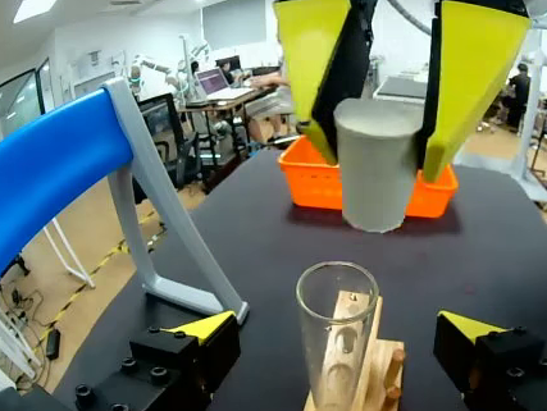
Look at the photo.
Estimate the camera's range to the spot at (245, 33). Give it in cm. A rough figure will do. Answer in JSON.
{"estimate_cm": 500}
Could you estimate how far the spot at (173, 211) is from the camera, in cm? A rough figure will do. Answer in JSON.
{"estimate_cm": 23}
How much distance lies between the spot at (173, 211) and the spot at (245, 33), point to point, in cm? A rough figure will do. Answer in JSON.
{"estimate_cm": 604}
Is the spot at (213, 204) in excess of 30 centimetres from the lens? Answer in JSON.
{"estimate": true}
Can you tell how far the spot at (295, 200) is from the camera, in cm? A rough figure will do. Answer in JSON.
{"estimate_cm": 48}
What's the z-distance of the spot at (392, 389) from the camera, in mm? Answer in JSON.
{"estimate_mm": 140}
